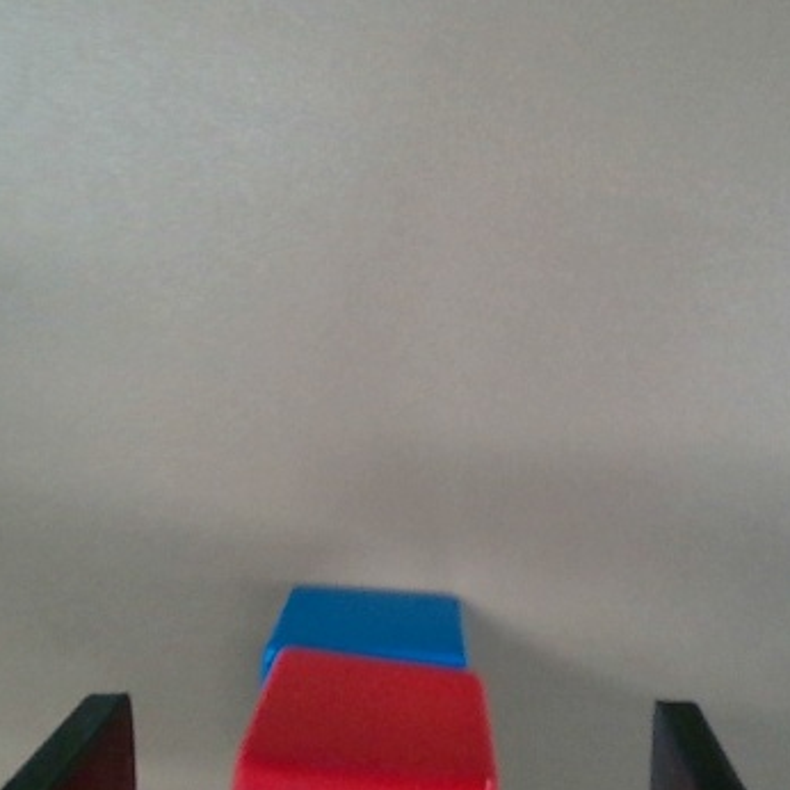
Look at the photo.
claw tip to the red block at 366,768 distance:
1 cm
